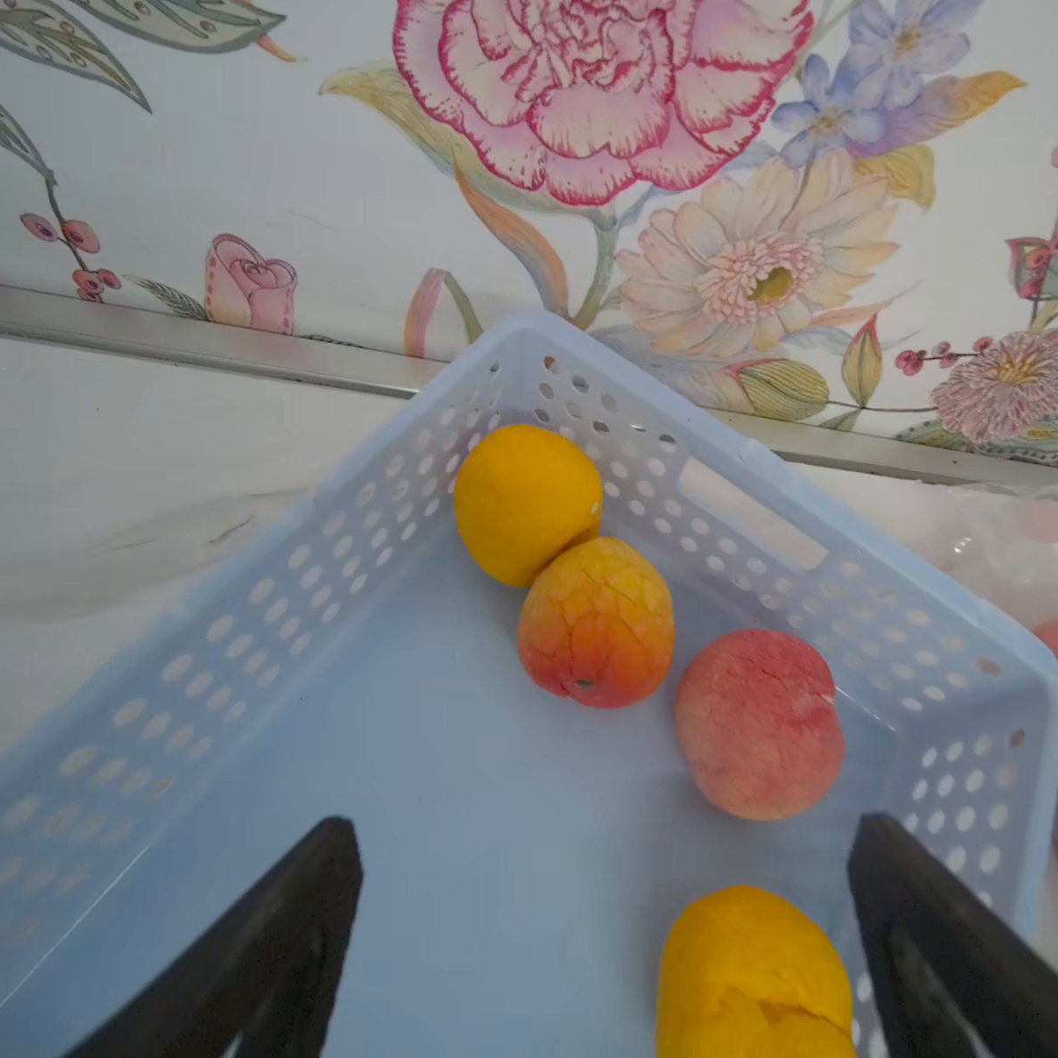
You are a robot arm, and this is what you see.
Prompt: Is the yellow lemon-shaped fruit at x=531, y=494 over 9.5 cm wide? Answer in JSON.
Response: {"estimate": false}

Prompt: Which direction in the image, down or up, should the yellow lemon-shaped fruit at x=531, y=494 be moved toward the peach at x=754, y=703? Answer in JSON.
Response: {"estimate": "down"}

Prompt: The yellow lemon-shaped fruit at x=531, y=494 is the target. Which way does the peach have to move in the image to reach it, right or left? Answer in JSON.
Response: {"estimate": "left"}

Prompt: If the gripper fingers can only open to 13 cm, is the peach too wide to fit between them? Answer in JSON.
Response: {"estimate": false}

